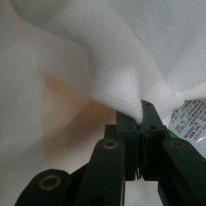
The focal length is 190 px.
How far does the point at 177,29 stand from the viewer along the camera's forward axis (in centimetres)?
13.8

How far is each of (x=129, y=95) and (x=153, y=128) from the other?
2.0cm

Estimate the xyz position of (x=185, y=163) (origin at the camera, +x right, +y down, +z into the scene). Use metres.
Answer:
(0.028, 0.021, 0.062)

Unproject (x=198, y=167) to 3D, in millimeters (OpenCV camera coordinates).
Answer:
(32, 21, 59)

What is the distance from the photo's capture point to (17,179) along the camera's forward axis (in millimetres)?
114

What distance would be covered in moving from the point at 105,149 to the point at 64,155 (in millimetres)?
65

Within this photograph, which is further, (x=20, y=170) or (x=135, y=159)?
(x=20, y=170)

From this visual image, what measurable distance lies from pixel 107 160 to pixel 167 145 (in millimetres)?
25

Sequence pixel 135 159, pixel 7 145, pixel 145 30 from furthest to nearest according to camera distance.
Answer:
pixel 145 30 > pixel 7 145 > pixel 135 159

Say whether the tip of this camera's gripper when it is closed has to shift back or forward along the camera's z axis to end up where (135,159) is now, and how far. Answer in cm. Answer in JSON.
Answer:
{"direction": "back", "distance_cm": 3.0}

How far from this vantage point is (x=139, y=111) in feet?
0.305

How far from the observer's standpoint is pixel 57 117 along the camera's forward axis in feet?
0.406

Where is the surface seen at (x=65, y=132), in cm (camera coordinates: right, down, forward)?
(-2.5, 2.0, 12.8)

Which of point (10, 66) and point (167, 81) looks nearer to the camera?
point (10, 66)

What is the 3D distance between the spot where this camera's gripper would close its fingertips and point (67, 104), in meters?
0.042

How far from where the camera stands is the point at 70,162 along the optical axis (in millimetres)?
127

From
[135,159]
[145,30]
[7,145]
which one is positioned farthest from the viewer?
[145,30]

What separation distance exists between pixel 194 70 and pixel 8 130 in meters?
0.139

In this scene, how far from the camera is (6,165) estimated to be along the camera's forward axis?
0.356 ft

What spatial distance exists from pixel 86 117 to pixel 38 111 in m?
0.032

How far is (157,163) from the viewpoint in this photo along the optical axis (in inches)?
3.16

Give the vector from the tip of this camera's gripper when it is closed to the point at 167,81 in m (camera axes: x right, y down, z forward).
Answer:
(0.031, -0.024, 0.025)

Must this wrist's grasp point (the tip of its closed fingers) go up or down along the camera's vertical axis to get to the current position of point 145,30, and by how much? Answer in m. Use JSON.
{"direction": "up", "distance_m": 0.061}

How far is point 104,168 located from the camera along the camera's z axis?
0.201 ft

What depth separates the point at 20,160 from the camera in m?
0.113

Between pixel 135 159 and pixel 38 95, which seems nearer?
pixel 135 159

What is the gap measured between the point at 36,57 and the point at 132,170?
75mm
